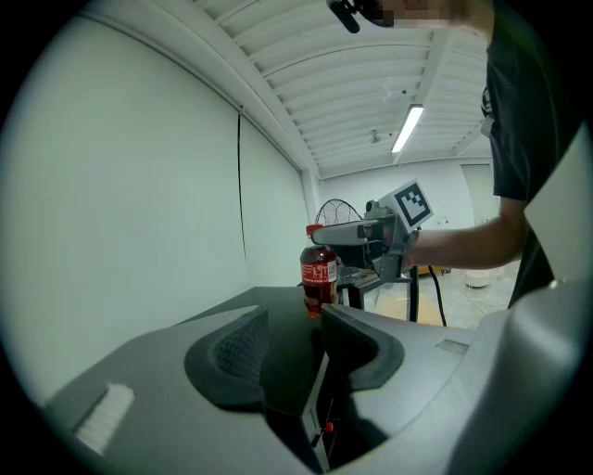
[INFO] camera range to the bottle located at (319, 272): 0.19 meters.
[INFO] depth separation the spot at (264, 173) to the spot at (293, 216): 0.60 meters.
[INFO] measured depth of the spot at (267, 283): 1.19 meters.
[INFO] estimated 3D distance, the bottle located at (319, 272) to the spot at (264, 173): 1.47 meters.
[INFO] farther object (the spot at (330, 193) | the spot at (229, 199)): The spot at (330, 193).
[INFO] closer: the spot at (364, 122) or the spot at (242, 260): The spot at (242, 260).
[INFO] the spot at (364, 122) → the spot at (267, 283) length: 2.67 meters.
